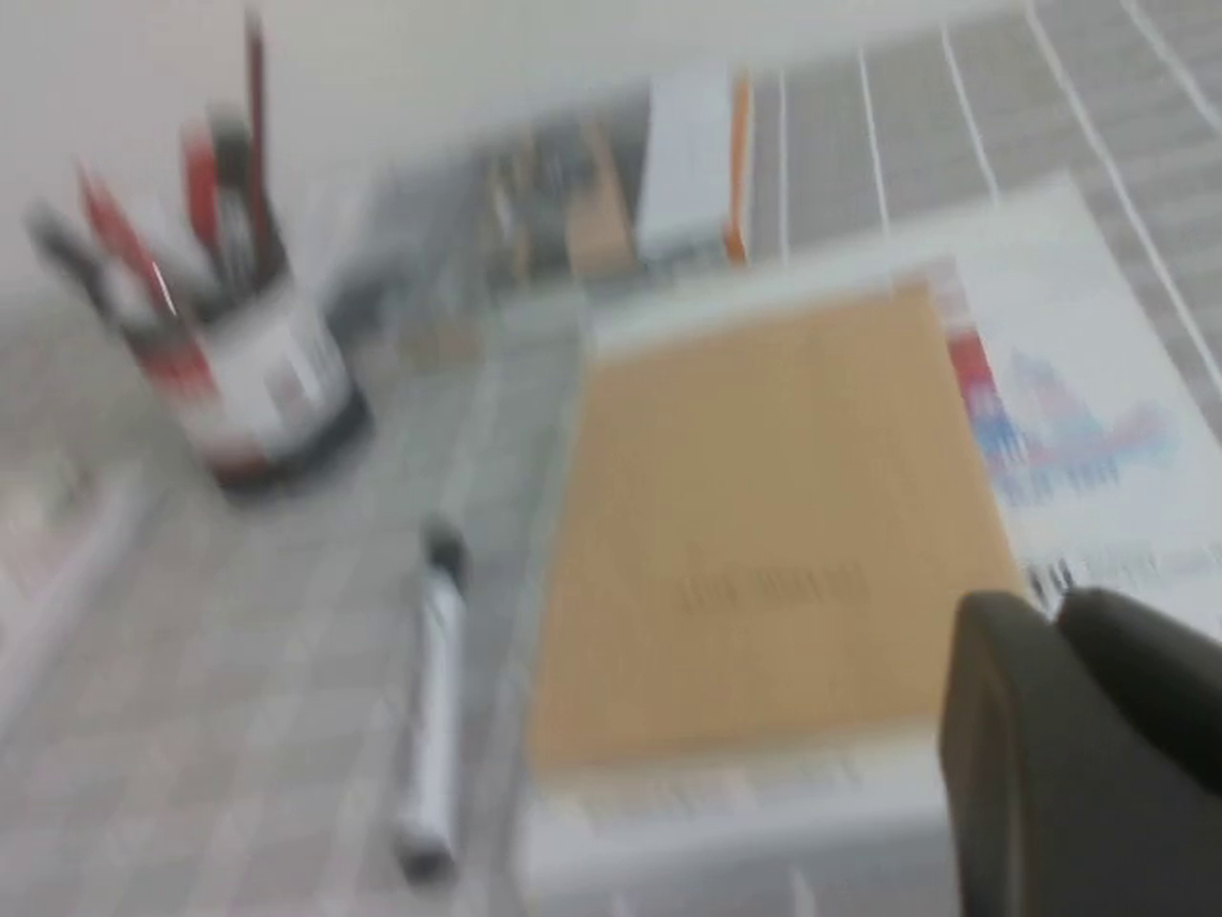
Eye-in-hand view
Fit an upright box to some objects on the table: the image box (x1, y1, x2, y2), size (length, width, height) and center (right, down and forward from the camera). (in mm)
- white marker: [393, 525, 468, 881], [145, 16, 16], [-58, 78, 396] mm

